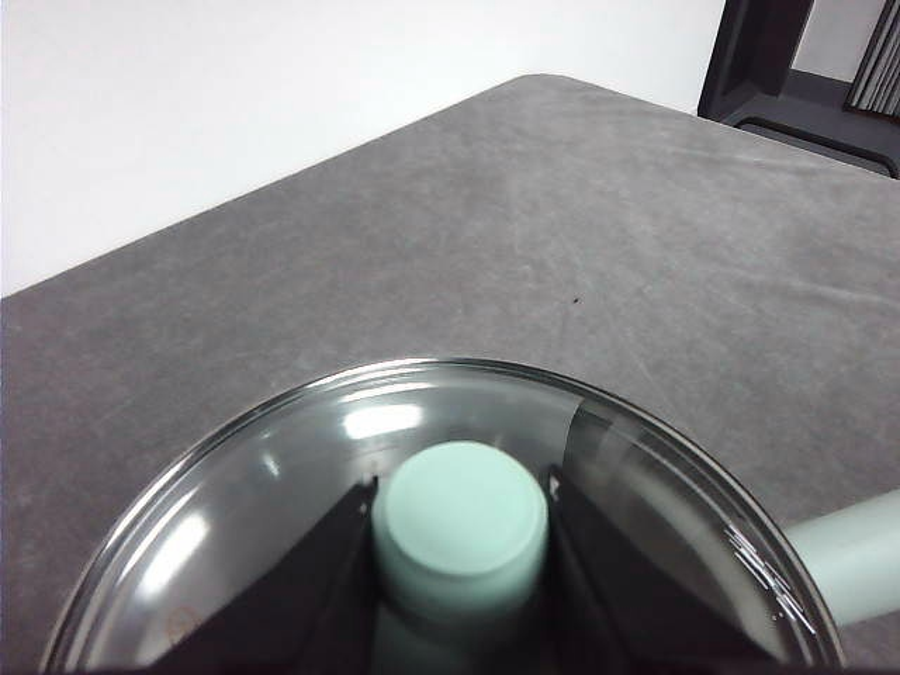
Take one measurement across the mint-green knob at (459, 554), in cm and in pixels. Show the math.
Actual span ≈ 3.0 cm
Opposite edges: (459, 442), (459, 623)
Span in the image = 623 - 442 = 181 px
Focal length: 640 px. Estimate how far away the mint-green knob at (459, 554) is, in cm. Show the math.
Depth = focal length * actual span / span in the image = 640 * 3.0 / 181 = 10.6 cm
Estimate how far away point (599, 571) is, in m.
0.082
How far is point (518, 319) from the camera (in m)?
0.436
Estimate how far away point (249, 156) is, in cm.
53.7
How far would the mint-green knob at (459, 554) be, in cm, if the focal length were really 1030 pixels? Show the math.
Depth = focal length * actual span / span in the image = 1030 * 3.0 / 181 = 17.1 cm
